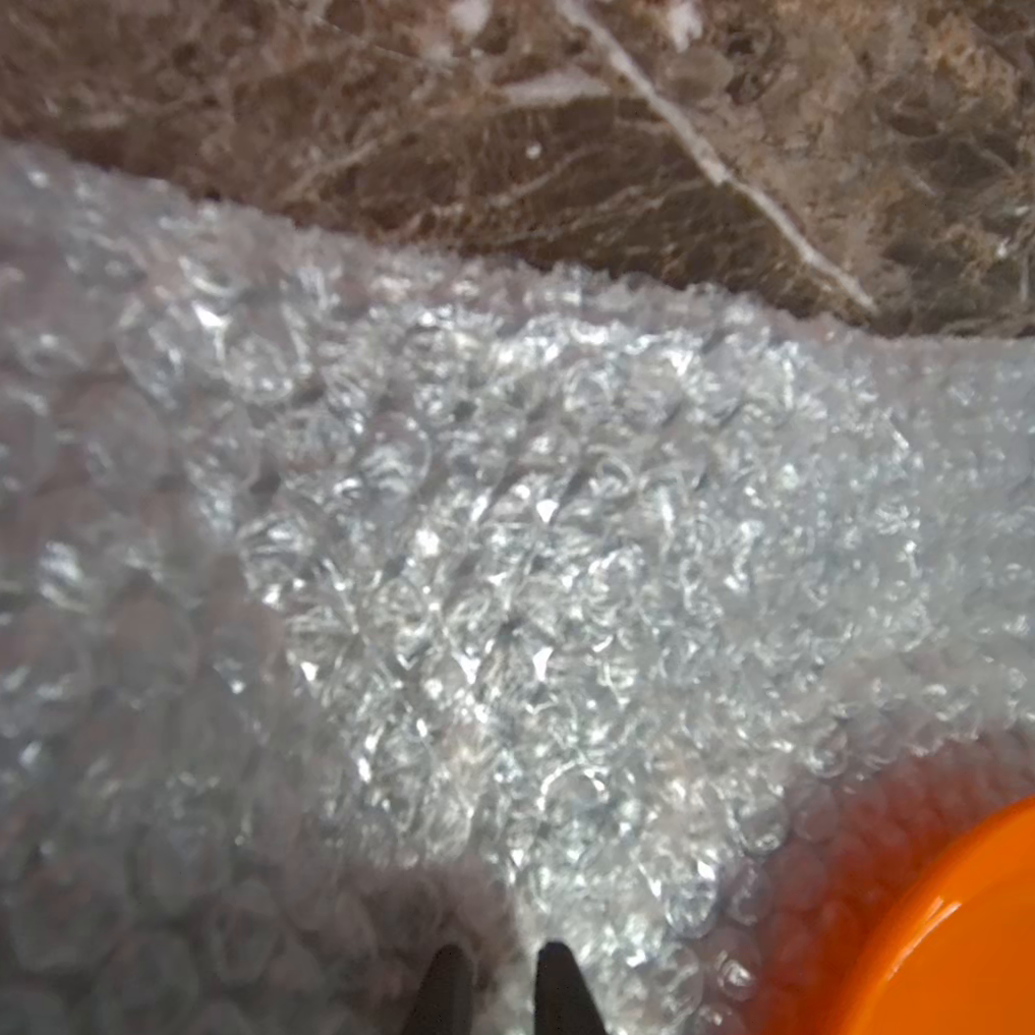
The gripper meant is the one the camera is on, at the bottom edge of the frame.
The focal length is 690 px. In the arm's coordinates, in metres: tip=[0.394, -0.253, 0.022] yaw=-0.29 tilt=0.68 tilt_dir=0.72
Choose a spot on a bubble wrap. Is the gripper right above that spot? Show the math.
Bubble wrap: at (184, 604)
Where the gripper would land: (483, 963)
Gap right in the picture ≈ -0.041 m
Gap up in the picture ≈ 0.048 m
Picture right, in the arm's axes = (cos(yaw), sin(yaw)) = (cos(-0.29), sin(-0.29)) = (0.958, -0.286)
Picture up, in the arm's axes = (-sin(yaw), cos(yaw)) = (0.286, 0.958)
Move = gap right * picture right + gap up * picture up = -0.041 * (0.958, -0.286) + 0.048 * (0.286, 0.958) = (-0.026, 0.058) m
Target = tip + move = (0.394, -0.253) + (-0.026, 0.058) = (0.368, -0.195) m
Distance to move = sqrt((-0.026)^2 + 0.058^2) = 0.064 m
Lined up (within 0.02 m)? 0.064 >= 0.02, so no
